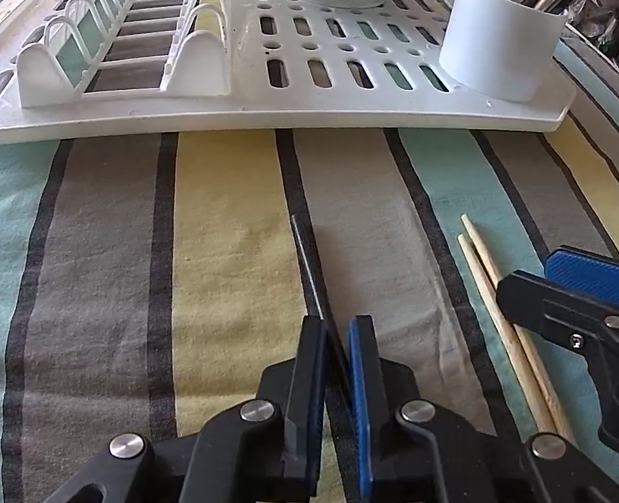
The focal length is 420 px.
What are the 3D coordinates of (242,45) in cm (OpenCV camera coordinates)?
(-4.1, -11.9, 22.2)

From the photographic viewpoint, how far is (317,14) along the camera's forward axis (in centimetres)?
26.2

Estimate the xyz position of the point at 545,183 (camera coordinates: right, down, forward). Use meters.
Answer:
(0.123, -0.034, 0.195)

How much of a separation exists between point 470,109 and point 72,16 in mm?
235

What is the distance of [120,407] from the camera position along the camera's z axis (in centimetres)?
11.1

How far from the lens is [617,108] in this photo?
27.2 centimetres

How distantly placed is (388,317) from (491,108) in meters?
0.14

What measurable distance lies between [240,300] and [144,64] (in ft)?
0.49

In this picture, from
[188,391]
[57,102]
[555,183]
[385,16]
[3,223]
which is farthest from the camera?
[385,16]

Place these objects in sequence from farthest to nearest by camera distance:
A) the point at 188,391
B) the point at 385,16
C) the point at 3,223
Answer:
1. the point at 385,16
2. the point at 3,223
3. the point at 188,391

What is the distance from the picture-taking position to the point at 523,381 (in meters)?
0.13

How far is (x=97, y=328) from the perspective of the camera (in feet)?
0.40

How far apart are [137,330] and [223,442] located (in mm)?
66

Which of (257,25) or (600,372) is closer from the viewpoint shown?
(600,372)

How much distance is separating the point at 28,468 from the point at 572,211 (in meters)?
0.25

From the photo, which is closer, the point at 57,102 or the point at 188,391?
the point at 188,391

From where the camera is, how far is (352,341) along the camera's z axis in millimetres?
109

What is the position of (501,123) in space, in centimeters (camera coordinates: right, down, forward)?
(9.8, -6.5, 19.4)

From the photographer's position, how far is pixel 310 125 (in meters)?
0.18

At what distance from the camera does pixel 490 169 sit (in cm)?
19.4

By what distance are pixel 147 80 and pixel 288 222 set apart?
0.11 m

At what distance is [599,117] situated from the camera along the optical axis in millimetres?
257

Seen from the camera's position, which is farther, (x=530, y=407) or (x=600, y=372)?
(x=530, y=407)
